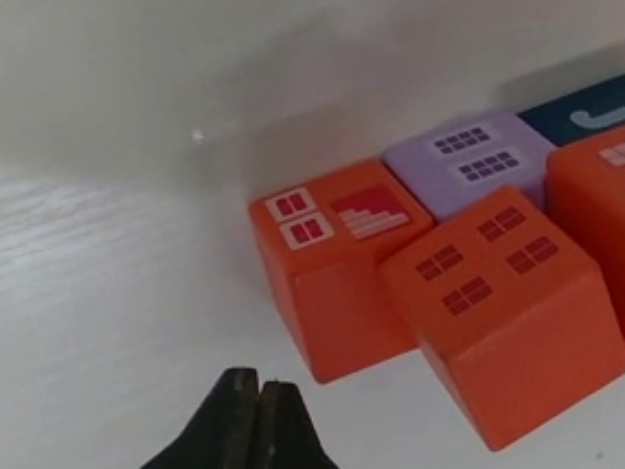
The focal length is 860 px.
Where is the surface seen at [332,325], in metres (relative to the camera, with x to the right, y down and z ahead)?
(0.004, 0.018, 0.166)

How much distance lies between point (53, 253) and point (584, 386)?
104 mm

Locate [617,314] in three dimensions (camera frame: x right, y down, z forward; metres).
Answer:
(0.053, 0.014, 0.150)

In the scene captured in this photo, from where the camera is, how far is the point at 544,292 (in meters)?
0.138

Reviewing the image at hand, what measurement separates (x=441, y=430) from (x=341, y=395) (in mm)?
36

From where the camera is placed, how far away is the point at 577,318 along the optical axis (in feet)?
0.465

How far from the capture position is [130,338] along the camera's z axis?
0.187 metres

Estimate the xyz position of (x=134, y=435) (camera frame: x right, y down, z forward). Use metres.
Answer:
(-0.042, 0.048, 0.201)

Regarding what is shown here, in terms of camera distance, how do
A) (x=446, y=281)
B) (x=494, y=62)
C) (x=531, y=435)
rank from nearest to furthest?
1. (x=446, y=281)
2. (x=494, y=62)
3. (x=531, y=435)

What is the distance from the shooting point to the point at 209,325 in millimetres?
192

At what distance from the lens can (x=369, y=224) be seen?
0.537ft

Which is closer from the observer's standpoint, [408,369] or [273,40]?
[273,40]

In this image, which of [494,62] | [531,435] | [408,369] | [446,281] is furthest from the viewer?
[531,435]

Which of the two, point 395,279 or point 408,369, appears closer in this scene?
point 395,279

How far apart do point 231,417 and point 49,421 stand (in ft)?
0.290

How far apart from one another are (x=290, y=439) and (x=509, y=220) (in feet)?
0.211

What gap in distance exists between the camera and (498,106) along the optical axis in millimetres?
189

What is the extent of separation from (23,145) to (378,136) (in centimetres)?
7.1

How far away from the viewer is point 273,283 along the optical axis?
0.184m

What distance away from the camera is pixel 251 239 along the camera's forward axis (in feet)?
0.608

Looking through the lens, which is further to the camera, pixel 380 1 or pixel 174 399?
pixel 174 399

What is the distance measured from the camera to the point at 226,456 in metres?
0.103

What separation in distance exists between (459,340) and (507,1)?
0.249 ft
